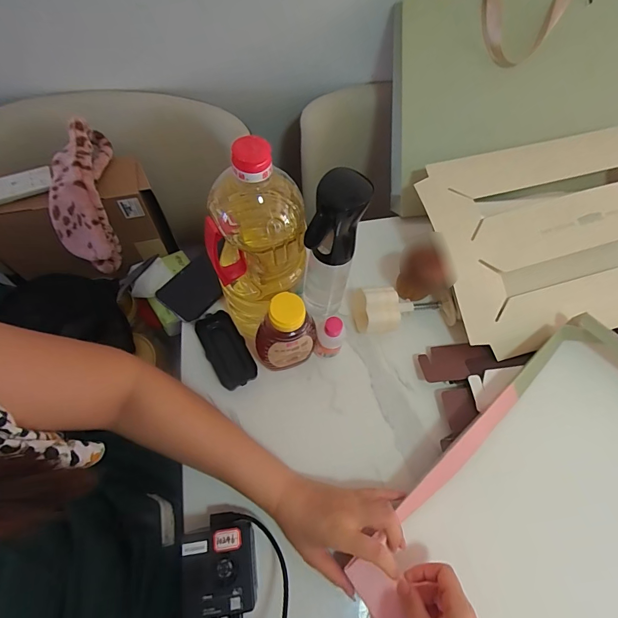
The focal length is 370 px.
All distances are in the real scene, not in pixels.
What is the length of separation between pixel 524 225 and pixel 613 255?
12.7 cm

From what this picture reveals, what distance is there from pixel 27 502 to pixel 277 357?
0.899 feet

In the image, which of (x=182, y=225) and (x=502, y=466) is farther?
(x=182, y=225)

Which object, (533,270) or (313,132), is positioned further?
(313,132)

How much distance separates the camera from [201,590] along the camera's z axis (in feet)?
1.236

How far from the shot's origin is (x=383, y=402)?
51.3 cm

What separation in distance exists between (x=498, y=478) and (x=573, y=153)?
1.677 feet

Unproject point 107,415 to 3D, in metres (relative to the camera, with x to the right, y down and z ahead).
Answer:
(-0.203, 0.107, 0.378)

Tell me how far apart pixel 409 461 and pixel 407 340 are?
16.8 centimetres

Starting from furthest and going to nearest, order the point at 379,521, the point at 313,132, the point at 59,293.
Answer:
the point at 313,132 → the point at 59,293 → the point at 379,521

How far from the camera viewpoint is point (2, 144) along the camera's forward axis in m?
0.599

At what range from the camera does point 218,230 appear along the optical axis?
37.2 centimetres

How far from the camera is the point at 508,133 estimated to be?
661 mm

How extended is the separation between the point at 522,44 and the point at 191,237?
2.236 ft

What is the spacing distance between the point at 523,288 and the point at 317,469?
378mm

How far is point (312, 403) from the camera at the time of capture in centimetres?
51.0

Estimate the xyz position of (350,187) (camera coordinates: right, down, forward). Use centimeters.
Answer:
(4.1, -11.8, 36.3)

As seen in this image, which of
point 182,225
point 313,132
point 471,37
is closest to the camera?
point 471,37

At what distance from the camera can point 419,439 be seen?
19.60 inches

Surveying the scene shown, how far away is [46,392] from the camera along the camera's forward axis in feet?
1.027

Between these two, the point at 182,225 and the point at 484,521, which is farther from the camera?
the point at 182,225

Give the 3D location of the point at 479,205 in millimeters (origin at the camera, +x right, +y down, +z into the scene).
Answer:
(251, -152, 551)

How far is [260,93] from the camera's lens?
720mm
